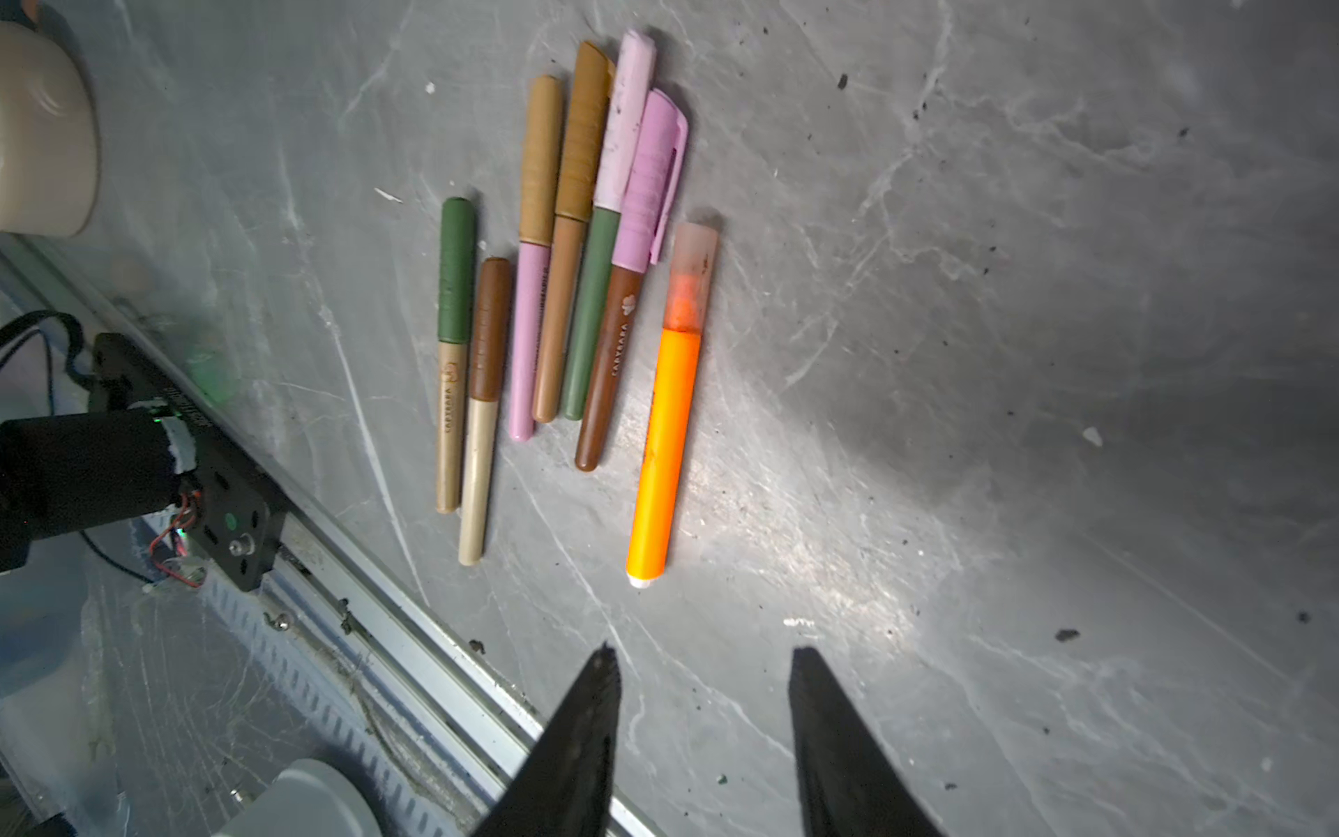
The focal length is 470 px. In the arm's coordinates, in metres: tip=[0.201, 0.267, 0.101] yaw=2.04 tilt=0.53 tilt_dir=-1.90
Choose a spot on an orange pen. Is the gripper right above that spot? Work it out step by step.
Orange pen: pixel (694, 239)
Where the gripper would land: (785, 523)
Gap right in the image ≈ -0.029 m
Gap up in the image ≈ 0.097 m
Image right, in the arm's axes = (cos(yaw), sin(yaw)) = (cos(2.04), sin(2.04)) = (-0.452, 0.892)
Image up, in the arm's axes = (-sin(yaw), cos(yaw)) = (-0.892, -0.452)
Move = gap right × image right + gap up × image up = -0.029 × (-0.452, 0.892) + 0.097 × (-0.892, -0.452) = (-0.073, -0.070) m
New position = tip + move = (0.201, 0.267) + (-0.073, -0.070) = (0.128, 0.197) m
Length of the move = √((-0.073)² + (-0.070)²) = 0.101 m
Lined up (within 0.02 m)? 0.101 ≥ 0.02, so no
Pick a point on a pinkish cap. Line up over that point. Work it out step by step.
Pinkish cap: pixel (653, 181)
Where the gripper would land: (785, 523)
Gap right in the image ≈ -0.047 m
Gap up in the image ≈ 0.118 m
Image right, in the arm's axes = (cos(yaw), sin(yaw)) = (cos(2.04), sin(2.04)) = (-0.452, 0.892)
Image up, in the arm's axes = (-sin(yaw), cos(yaw)) = (-0.892, -0.452)
Move = gap right × image right + gap up × image up = -0.047 × (-0.452, 0.892) + 0.118 × (-0.892, -0.452) = (-0.084, -0.095) m
New position = tip + move = (0.201, 0.267) + (-0.084, -0.095) = (0.117, 0.172) m
Length of the move = √((-0.084)² + (-0.095)²) = 0.127 m
Lined up before moving (within 0.02 m)? 0.127 ≥ 0.02, so no
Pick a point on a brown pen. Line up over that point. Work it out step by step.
Brown pen: pixel (495, 274)
Where the gripper would land: (785, 523)
Gap right in the image ≈ -0.119 m
Gap up in the image ≈ 0.092 m
Image right, in the arm's axes = (cos(yaw), sin(yaw)) = (cos(2.04), sin(2.04)) = (-0.452, 0.892)
Image up, in the arm's axes = (-sin(yaw), cos(yaw)) = (-0.892, -0.452)
Move = gap right × image right + gap up × image up = -0.119 × (-0.452, 0.892) + 0.092 × (-0.892, -0.452) = (-0.028, -0.148) m
New position = tip + move = (0.201, 0.267) + (-0.028, -0.148) = (0.173, 0.119) m
Length of the move = √((-0.028)² + (-0.148)²) = 0.151 m
Lined up before moving (within 0.02 m)? 0.151 ≥ 0.02, so no
